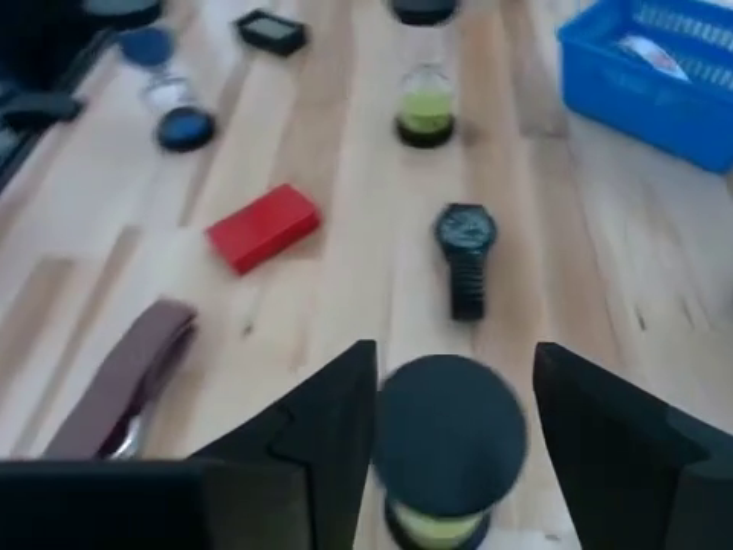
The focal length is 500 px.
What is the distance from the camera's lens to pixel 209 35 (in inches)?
18.93

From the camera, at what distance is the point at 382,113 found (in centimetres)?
38.7

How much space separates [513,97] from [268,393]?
293 mm

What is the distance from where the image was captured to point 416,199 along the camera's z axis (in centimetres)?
32.8

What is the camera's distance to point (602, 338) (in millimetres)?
254

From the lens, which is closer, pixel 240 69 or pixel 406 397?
pixel 406 397

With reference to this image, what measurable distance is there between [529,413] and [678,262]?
13.7cm

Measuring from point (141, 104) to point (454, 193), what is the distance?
0.888ft

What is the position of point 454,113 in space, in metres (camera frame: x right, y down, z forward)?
(0.065, -0.118, 0.360)

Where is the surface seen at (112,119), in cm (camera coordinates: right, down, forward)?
(-19.9, -12.2, 40.9)

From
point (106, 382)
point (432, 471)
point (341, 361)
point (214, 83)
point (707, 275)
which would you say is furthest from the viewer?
point (214, 83)

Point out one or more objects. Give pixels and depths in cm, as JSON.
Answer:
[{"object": "brown strap", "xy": [121, 381], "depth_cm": 24.2}, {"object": "red block", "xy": [263, 226], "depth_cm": 30.2}, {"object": "black watch", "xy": [464, 251], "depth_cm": 27.4}, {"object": "green-sand hourglass", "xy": [428, 112], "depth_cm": 34.3}]

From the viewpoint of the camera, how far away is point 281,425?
0.07m

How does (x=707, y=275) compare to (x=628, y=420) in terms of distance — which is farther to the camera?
(x=707, y=275)

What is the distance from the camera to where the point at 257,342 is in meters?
0.27

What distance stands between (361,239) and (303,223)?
0.120 feet

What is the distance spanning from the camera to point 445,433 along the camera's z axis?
13.5 cm

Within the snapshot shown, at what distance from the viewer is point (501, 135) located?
1.181 feet
